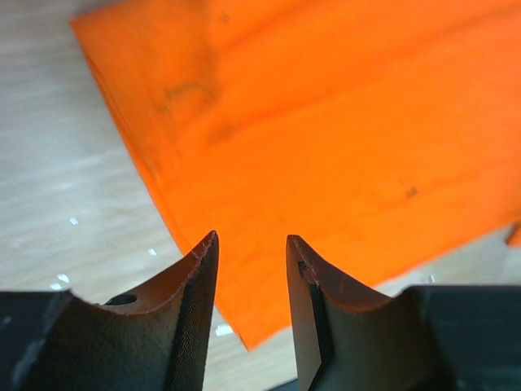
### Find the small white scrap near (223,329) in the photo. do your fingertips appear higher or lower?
Higher

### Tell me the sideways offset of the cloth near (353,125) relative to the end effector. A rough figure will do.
Right 0.08 m

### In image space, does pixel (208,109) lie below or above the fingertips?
Above

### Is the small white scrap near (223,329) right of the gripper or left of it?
Left

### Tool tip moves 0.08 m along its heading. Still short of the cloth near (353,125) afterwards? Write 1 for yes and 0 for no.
1

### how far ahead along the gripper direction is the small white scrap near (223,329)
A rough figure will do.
~0.02 m

